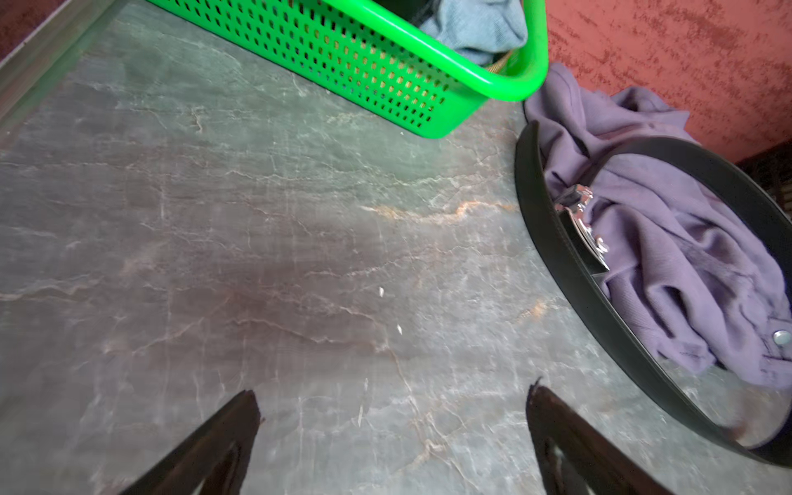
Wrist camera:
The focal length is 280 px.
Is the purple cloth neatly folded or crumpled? The purple cloth is crumpled.
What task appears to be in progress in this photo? The task appears to be sorting or tidying cloth items and accessories, possibly by placing them in a container.
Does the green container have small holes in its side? Yes, the side of the green container has many small holes.
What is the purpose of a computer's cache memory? Cache memory stores frequently used data so that the processor can access it more quickly.
State the lateral offset of the spot near (x=668, y=257) with respect to the gripper tips. Answer in centimeters. Leave out the unit. Use signs: + is right. 25.8
Moving forward 10 cm along where it's aimed, does the hand stay short of the belt near (x=554, y=253)? yes
For alignment with the belt near (x=554, y=253), is a left correction of the hand required? no
